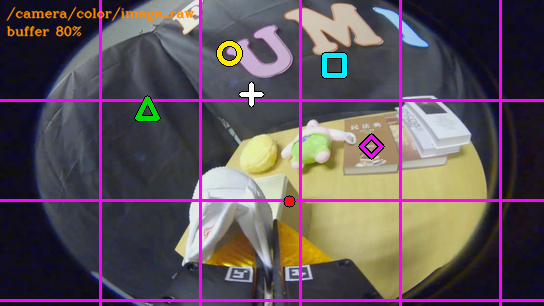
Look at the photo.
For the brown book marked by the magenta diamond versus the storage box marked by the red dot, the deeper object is the brown book.
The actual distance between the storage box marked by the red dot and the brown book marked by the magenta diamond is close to 33.8 cm.
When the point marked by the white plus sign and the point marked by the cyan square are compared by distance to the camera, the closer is the point marked by the cyan square.
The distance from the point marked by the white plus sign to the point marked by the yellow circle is 32.7 cm.
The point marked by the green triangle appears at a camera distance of 62.2 cm.
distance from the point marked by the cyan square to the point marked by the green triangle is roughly 98.1 cm
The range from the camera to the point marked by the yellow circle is 69.7 cm.
